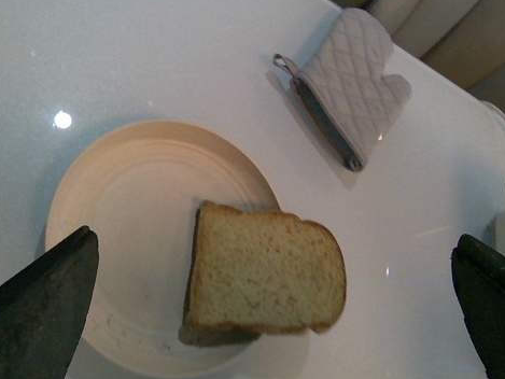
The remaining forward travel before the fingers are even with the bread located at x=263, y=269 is 191 millimetres.
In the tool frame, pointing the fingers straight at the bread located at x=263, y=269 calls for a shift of 17 millimetres right and 200 millimetres down.
